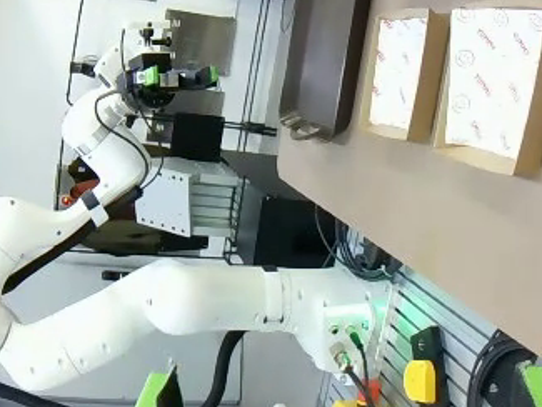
Which has more distance from the camera: the surface at (144, 7) or the surface at (386, 242)?
The surface at (144, 7).

Which has more distance from the camera: the surface at (262, 45) or the surface at (422, 282)?
The surface at (262, 45).

Which has more distance from the camera: the surface at (12, 20) or the surface at (292, 102)?
The surface at (12, 20).

The surface at (476, 40) — depth in millimetres?
514 millimeters.

Judging from the image, how far is the surface at (12, 20) from the surface at (262, 45) in millimetres?
1792 millimeters.

